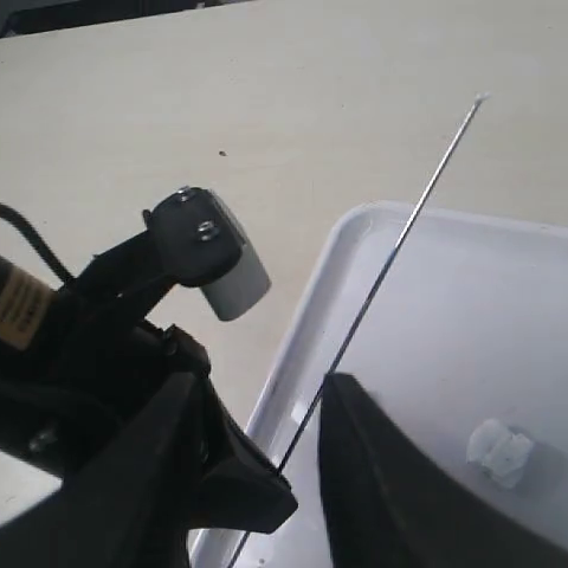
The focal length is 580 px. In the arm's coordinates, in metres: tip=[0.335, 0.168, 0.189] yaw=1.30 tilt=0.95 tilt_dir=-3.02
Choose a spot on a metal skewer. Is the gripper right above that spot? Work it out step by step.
Metal skewer: at (481, 99)
Spot straight below the gripper: (453, 510)
Gap right in the picture: about 0.051 m
Gap up in the picture: about 0.254 m
Picture right, in the arm's axes = (cos(yaw), sin(yaw)) = (cos(1.30), sin(1.30)) = (0.267, 0.964)
Picture up, in the arm's axes = (-sin(yaw), cos(yaw)) = (-0.964, 0.267)
Move = gap right * picture right + gap up * picture up = 0.051 * (0.267, 0.964) + 0.254 * (-0.964, 0.267) = (-0.231, 0.117) m
Goal = tip + move = (0.335, 0.168) + (-0.231, 0.117) = (0.104, 0.285) m
Length of the move = sqrt((-0.231)^2 + 0.117^2) = 0.259 m
Lined up (within 0.02 m)? 0.259 >= 0.02, so no
